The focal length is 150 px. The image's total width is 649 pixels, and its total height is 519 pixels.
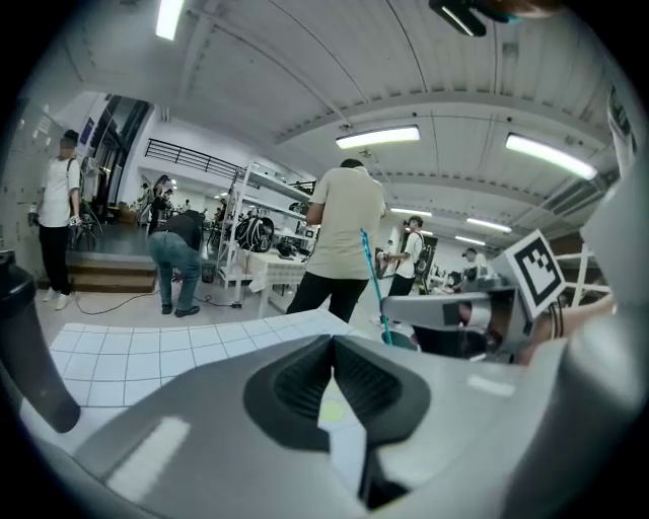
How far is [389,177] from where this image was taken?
3163 mm

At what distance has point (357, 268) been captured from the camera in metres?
0.881

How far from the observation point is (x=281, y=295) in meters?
2.351

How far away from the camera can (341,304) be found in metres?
1.008

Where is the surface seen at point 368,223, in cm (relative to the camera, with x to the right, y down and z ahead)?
(23.8, -21.1, 88.5)

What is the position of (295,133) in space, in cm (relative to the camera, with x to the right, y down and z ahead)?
(-56.5, -214.5, 215.2)

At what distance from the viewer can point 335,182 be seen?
824 mm

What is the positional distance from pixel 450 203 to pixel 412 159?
2018 mm

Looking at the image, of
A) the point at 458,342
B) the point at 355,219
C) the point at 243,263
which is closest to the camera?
the point at 458,342

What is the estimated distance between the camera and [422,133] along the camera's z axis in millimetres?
1605

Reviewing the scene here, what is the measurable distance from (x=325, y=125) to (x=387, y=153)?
1301 mm

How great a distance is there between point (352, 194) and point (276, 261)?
36.16 inches

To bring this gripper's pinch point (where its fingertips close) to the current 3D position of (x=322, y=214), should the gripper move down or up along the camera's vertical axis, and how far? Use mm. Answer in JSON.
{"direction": "up", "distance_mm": 314}

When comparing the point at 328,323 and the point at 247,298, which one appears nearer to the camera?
the point at 328,323

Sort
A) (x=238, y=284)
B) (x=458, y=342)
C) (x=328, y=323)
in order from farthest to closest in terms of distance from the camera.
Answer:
(x=238, y=284) → (x=328, y=323) → (x=458, y=342)

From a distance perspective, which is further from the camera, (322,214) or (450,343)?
(322,214)

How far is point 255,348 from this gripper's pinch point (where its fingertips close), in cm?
30.2

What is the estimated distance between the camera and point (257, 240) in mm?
1524

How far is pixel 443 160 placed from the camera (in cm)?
199.0

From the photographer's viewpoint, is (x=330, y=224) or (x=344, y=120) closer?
(x=330, y=224)

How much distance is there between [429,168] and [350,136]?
1.787 m

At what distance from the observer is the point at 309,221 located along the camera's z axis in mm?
918

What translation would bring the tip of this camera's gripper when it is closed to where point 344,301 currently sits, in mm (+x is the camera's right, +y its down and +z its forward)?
(96, 234, 887)

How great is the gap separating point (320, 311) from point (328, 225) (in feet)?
1.598

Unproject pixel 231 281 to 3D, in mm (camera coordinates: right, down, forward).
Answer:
(-1651, 386, 2341)

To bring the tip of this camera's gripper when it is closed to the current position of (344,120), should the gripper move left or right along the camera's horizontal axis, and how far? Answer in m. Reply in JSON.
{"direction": "right", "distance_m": 0.197}
